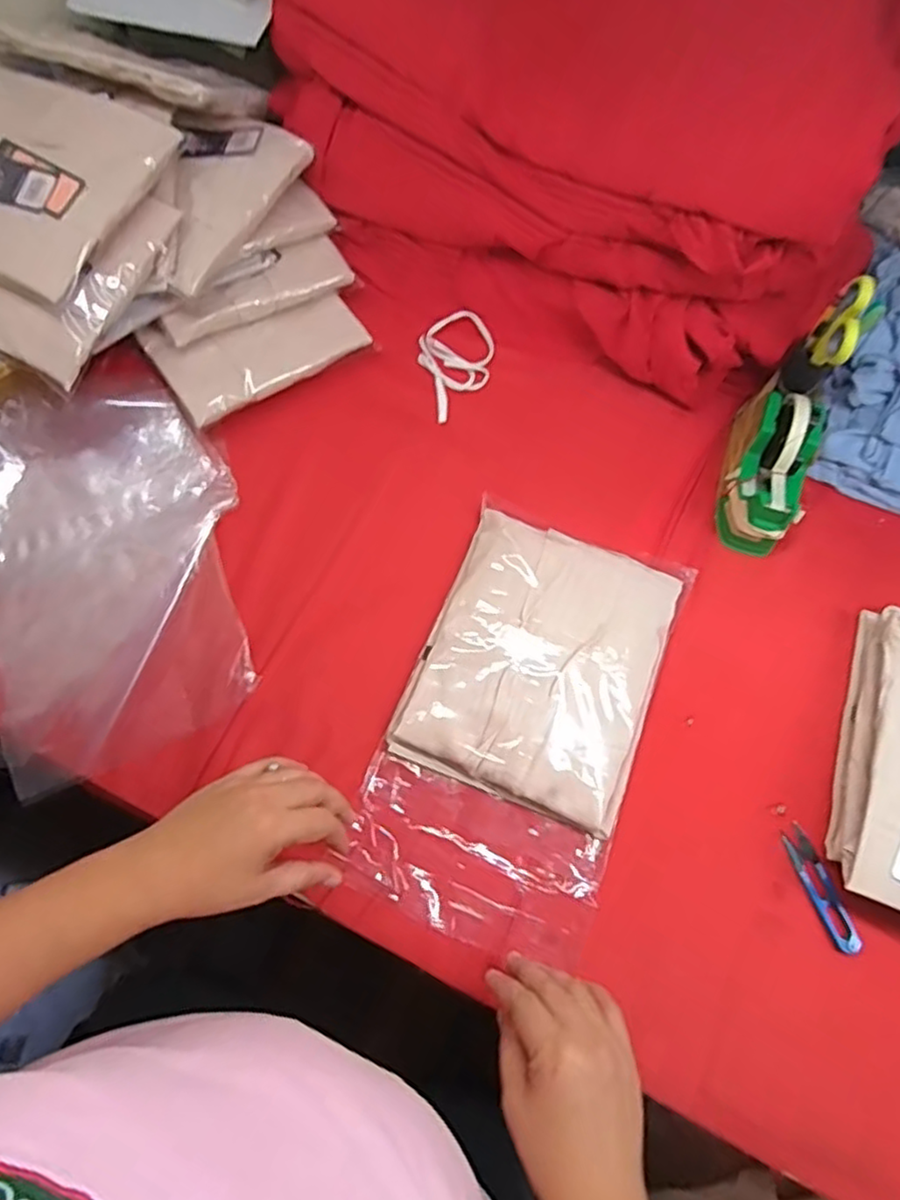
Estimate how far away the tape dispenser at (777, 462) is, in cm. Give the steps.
Edge pixels: (787, 393), (746, 555)
True span ≈ 16.8 cm
Span in pixels = √((787 - 746)² + (555 - 393)²) = 167 px
Focal length ≈ 670 px
Distance from the camera = focal length · true span / span in pixels = 670 · 16.8 / 167 = 67.4 cm
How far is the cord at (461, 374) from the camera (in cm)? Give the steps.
Edge pixels: (445, 316), (445, 424)
True span ≈ 12.0 cm
Span in pixels = 424 - 316 = 108 px
Distance from the camera = focal length · true span / span in pixels = 670 · 12.0 / 108 = 74.4 cm
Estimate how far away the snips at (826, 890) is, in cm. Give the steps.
Edge pixels: (791, 826), (859, 954)
True span ≈ 12.6 cm
Span in pixels = √((859 - 791)² + (954 - 826)²) = 145 px
Distance from the camera = focal length · true span / span in pixels = 670 · 12.6 / 145 = 58.2 cm
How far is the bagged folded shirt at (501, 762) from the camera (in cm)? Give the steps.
Edge pixels: (578, 539), (448, 939)
True span ≈ 37.6 cm
Span in pixels = √((578 - 448)² + (939 - 539)²) = 421 px
Distance from the camera = focal length · true span / span in pixels = 670 · 37.6 / 421 = 59.8 cm
